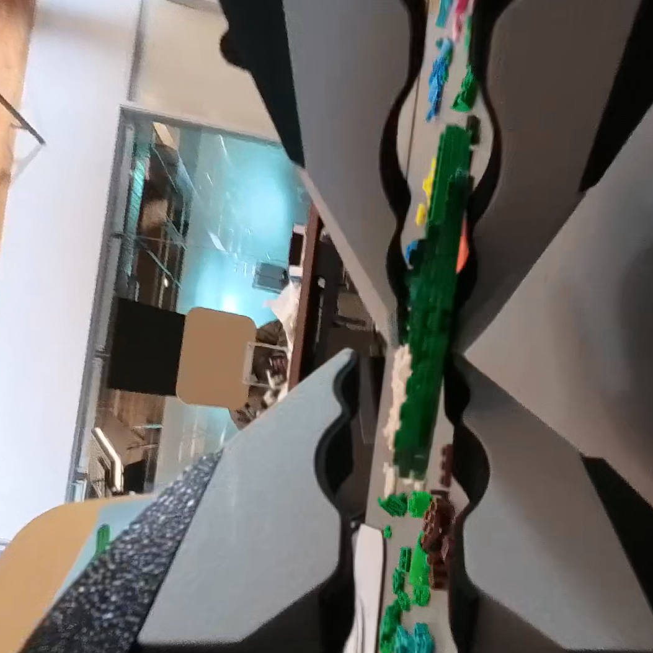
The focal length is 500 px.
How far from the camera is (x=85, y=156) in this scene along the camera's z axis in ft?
14.027

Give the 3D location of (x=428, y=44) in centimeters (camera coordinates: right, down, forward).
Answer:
(10.6, -26.6, 52.7)

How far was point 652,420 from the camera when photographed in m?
0.109

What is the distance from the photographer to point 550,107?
0.104 m

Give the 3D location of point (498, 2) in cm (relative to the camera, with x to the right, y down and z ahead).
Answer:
(3.4, -6.0, 10.3)

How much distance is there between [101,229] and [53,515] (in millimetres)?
3933

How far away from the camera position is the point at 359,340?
0.671 meters

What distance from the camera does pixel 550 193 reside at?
11.3cm

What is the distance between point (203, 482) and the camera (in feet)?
0.290

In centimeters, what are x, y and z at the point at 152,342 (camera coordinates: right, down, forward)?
(-55.0, 7.3, 174.6)

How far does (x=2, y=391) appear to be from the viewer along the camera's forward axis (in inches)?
154.06

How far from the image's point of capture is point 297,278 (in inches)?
87.20

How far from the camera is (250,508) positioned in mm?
81
